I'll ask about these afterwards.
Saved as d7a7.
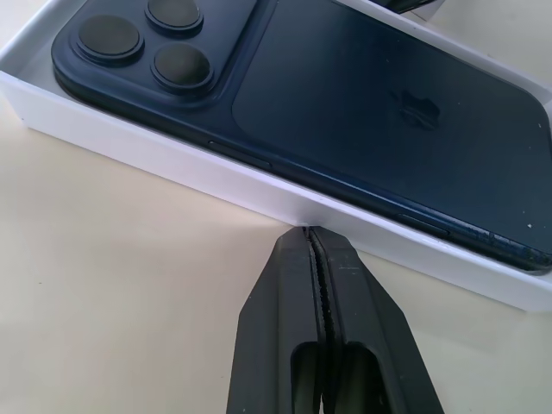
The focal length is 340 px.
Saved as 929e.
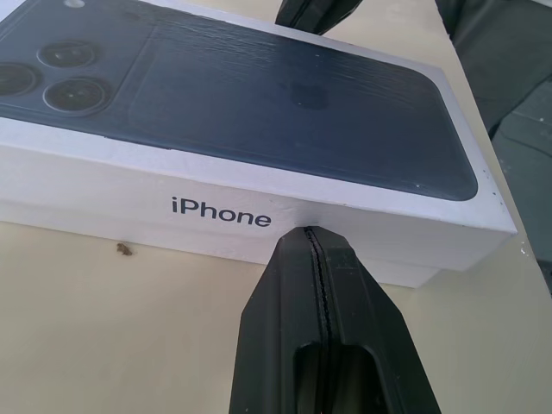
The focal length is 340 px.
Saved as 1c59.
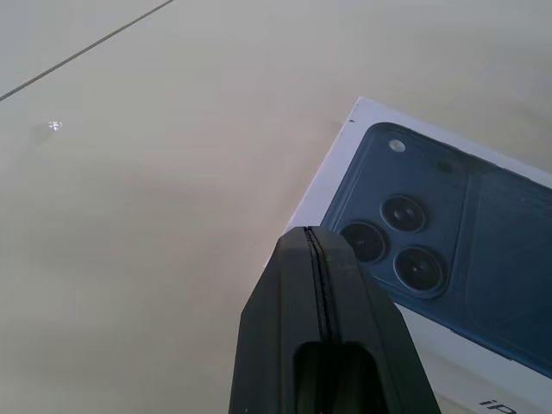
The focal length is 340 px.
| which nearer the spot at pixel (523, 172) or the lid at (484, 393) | lid at (484, 393) |
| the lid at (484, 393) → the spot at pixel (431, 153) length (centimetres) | 9 |
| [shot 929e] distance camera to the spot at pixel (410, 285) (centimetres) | 13 |
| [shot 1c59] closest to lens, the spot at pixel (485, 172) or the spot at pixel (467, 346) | spot at pixel (467, 346) |
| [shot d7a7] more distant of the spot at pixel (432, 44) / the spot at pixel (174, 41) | spot at pixel (432, 44) |
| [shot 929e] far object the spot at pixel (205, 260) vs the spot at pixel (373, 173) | spot at pixel (205, 260) |
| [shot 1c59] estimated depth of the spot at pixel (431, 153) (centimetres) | 14 |
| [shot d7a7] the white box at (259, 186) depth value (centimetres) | 9 |
